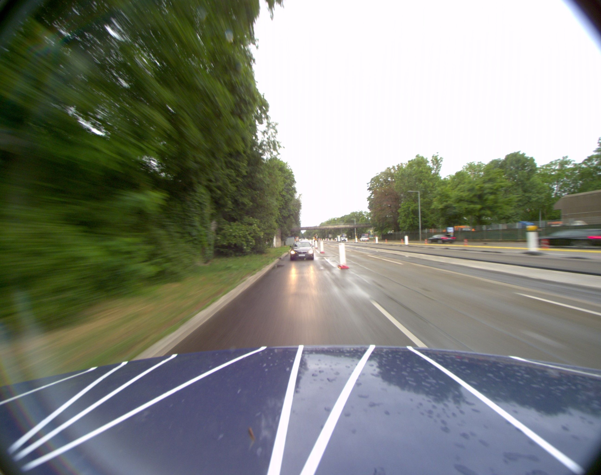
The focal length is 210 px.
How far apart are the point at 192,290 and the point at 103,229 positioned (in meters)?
2.78

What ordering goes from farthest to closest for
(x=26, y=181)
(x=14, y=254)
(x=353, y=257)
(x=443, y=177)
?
1. (x=443, y=177)
2. (x=353, y=257)
3. (x=26, y=181)
4. (x=14, y=254)

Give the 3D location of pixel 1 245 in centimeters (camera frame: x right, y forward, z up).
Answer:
(-397, 280, -8)

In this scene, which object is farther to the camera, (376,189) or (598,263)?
(376,189)

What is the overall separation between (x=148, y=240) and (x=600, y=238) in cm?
2696

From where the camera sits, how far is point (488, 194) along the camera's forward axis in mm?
28952

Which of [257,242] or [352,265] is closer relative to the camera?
[352,265]

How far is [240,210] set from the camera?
1646 centimetres

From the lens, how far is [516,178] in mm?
60145

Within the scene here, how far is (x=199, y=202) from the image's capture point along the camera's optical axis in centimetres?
1118

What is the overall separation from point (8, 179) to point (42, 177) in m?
0.62

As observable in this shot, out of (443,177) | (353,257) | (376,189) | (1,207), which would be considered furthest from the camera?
(376,189)

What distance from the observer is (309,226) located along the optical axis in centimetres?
7344

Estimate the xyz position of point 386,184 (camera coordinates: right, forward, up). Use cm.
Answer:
(2385, 5951, 1552)

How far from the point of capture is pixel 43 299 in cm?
304

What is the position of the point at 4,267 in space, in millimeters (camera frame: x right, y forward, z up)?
(-3891, 2766, -361)

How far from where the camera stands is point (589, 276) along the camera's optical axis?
20.4 feet

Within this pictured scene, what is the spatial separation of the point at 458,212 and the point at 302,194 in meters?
37.1

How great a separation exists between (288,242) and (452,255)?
44.0 metres

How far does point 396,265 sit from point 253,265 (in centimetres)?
732

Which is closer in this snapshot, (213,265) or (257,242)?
(213,265)

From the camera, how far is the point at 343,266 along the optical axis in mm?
10579

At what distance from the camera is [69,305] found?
11.0 feet
